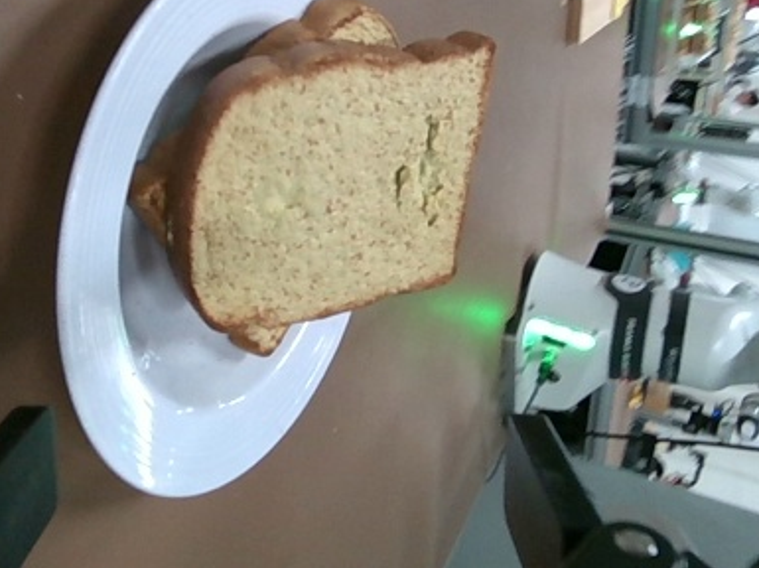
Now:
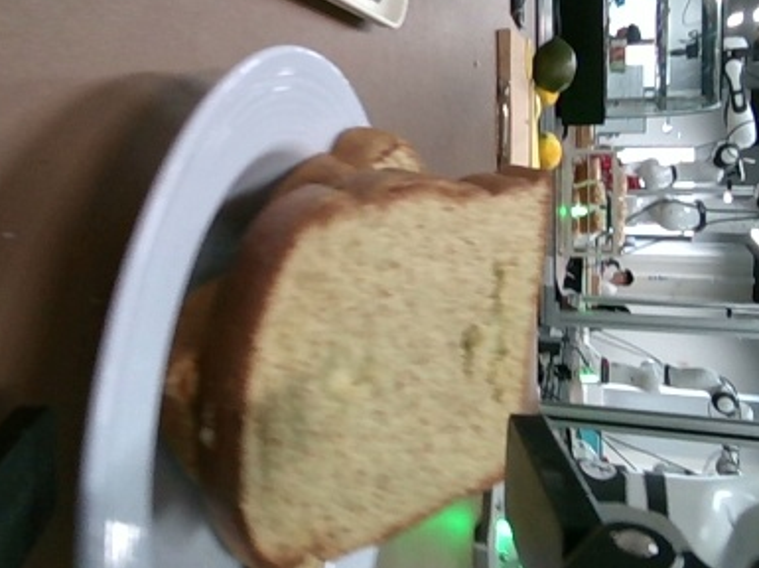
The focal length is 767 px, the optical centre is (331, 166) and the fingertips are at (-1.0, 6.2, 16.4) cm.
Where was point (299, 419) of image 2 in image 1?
[239, 230]
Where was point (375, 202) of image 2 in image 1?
[301, 73]
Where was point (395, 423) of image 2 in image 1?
[326, 236]
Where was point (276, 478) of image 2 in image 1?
[222, 269]
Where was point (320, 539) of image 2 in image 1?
[260, 313]
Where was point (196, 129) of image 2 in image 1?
[147, 24]
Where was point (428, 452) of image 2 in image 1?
[359, 259]
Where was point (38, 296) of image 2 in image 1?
[46, 137]
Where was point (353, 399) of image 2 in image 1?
[287, 218]
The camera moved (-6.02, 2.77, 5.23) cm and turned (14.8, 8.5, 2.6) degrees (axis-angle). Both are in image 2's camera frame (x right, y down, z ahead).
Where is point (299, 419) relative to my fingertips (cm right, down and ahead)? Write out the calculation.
Same point in image 1: (239, 230)
Lens distortion: small
Without the rotation = (239, 230) rotated by (-14.8, -8.5, -2.6) degrees = (119, 452)
Shift in x = 119 - 299 = -180 px
Pixels from centre = 119 - 331 = -212 px
Depth = (focal length · move right - pixels from centre · move ahead) / shift = (767 · (-6.02) - (-212) · 5.23) / (-180) = (-4617.34 - (-1108.76)) / (-180) = -3508.58 / (-180) = 19.5 cm
Right of the camera = (x - centre x) · depth / focal length = (299 - 331) · 19.5 / 767 = -0.8 cm
Down from the camera = (y - centre y) · depth / focal length = (419 - 166) · 19.5 / 767 = 6.4 cm
From the fingertips = (right, down, depth) - fingertips = (-0.8, 6.4, 19.5) - (-1.0, 6.2, 16.4) = (0.2, 0.2, 3.1) cm
Would the fingertips close on that exact spot? no
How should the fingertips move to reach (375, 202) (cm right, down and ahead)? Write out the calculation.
Same point in image 1: (301, 73)
Lens distortion: small
Without the rotation = (301, 73) rotated by (-14.8, -8.5, -2.6) degrees = (185, 277)
Shift in x = 185 - 375 = -190 px
Pixels from centre = 185 - 331 = -146 px
Depth = (focal length · move right - pixels from centre · move ahead) / shift = (767 · (-6.02) - (-146) · 5.23) / (-190) = (-4617.34 - (-763.58)) / (-190) = -3853.76 / (-190) = 20.3 cm
Right of the camera = (x - centre x) · depth / focal length = (375 - 331) · 20.3 / 767 = 1.2 cm
Down from the camera = (y - centre y) · depth / focal length = (202 - 166) · 20.3 / 767 = 1.0 cm
From the fingertips = (right, down, depth) - fingertips = (1.2, 1.0, 20.3) - (-1.0, 6.2, 16.4) = (2.2, -5.2, 3.9) cm
Would the fingertips close on that exact spot? no
